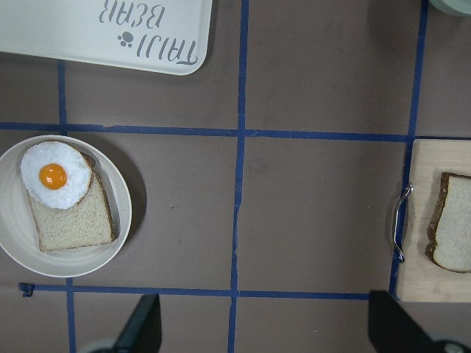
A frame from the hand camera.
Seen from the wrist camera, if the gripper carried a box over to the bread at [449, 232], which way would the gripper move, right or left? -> Right
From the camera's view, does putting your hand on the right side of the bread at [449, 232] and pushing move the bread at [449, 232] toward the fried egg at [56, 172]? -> Yes
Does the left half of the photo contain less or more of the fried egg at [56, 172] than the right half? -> More
